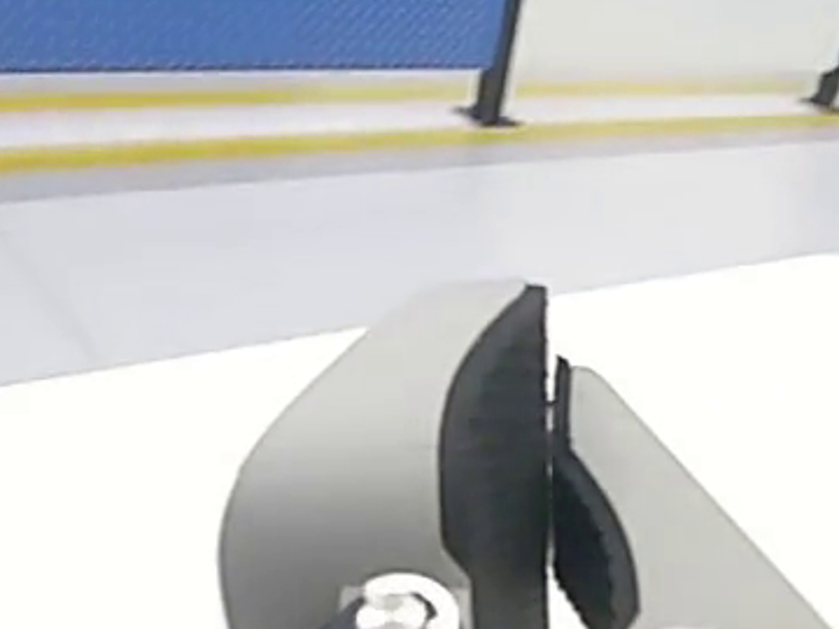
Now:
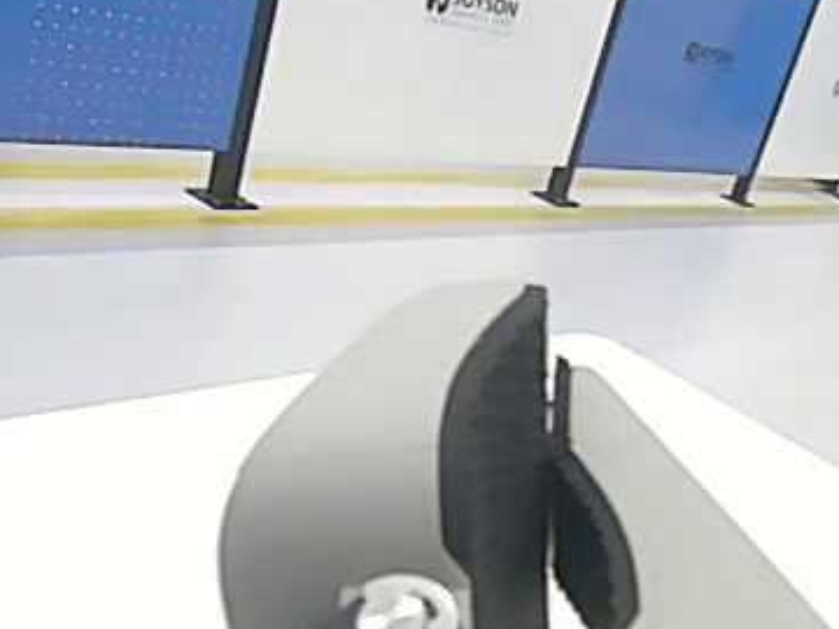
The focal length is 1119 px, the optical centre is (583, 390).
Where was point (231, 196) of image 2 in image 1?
[496, 114]
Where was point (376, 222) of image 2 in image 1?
[638, 136]
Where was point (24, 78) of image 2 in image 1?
[305, 7]
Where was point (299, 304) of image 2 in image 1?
[561, 220]
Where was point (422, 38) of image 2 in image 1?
out of view
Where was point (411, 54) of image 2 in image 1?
out of view
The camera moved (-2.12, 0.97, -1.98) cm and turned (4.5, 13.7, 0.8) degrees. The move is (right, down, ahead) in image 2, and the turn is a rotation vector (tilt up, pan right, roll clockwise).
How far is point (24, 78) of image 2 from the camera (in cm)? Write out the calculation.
Match in image 1: (305, 7)
Lens distortion: too large to triangulate
Estimated depth ~ 225.1 cm
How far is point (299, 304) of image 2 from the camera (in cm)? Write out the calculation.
Match in image 1: (561, 220)
Lens distortion: small
Corrected for the turn = (561, 220) rotated by (-4.5, -13.7, -0.8) degrees = (286, 307)
Disparity in x = 286 - 299 = -13 px
Pixels from centre = 286 - 583 = -297 px
Depth = (focal length * move right - pixels from centre * move ahead) / disparity = (1119 * (-2.12) - (-297) * (-1.98)) / (-13) = (-2372.28 - 588.06) / (-13) = -2960.34 / (-13) = 227.7 cm
